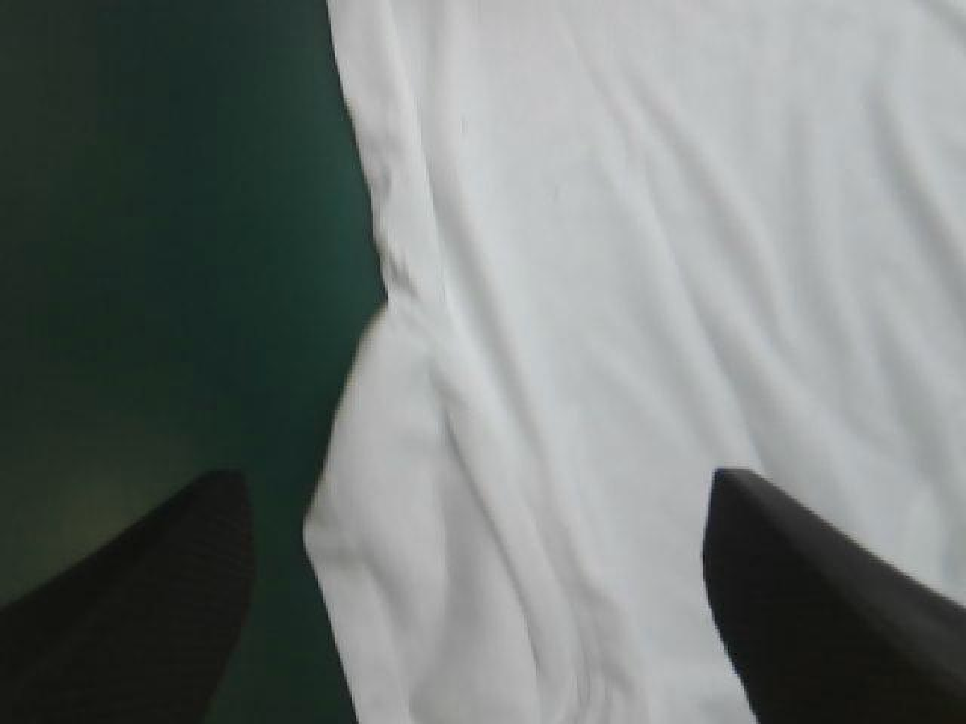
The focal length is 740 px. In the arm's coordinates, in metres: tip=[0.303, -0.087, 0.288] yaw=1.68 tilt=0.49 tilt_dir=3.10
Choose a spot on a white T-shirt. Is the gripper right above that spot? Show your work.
White T-shirt: at (672, 219)
Spot straight below the gripper: (444, 455)
Offset right in the picture ≈ 0.107 m
Offset up in the picture ≈ 0.104 m
Picture right, in the arm's axes = (cos(yaw), sin(yaw)) = (cos(1.68), sin(1.68)) = (-0.109, 0.994)
Picture up, in the arm's axes = (-sin(yaw), cos(yaw)) = (-0.994, -0.109)
Move = offset right * picture right + offset up * picture up = 0.107 * (-0.109, 0.994) + 0.104 * (-0.994, -0.109) = (-0.115, 0.095) m
Target = tip + move = (0.303, -0.087) + (-0.115, 0.095) = (0.188, 0.008) m
Distance to move = sqrt((-0.115)^2 + 0.095^2) = 0.149 m
Lined up (within 0.02 m)? 0.149 >= 0.02, so no
